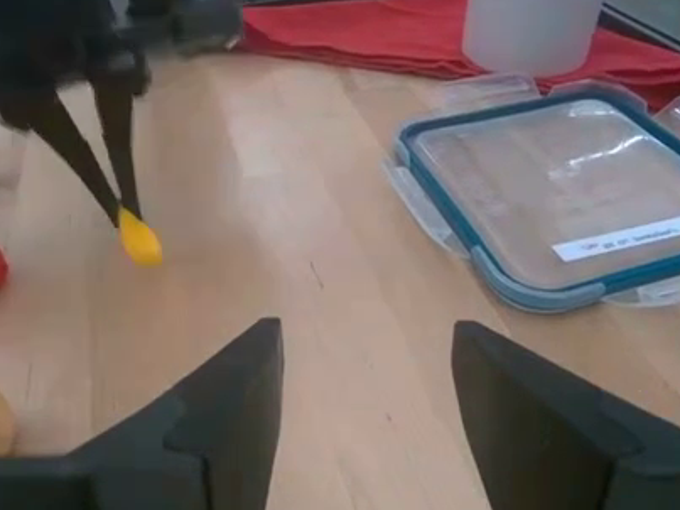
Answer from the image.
Prompt: what is distance of the spot at 343,375 to the camera
Response: Approx. 0.238 metres.

Prompt: what is distance of the spot at 633,130 to the camera
Response: Approx. 0.363 metres.

Prompt: what is distance of the spot at 638,426 to the camera
Response: Approx. 0.065 metres.

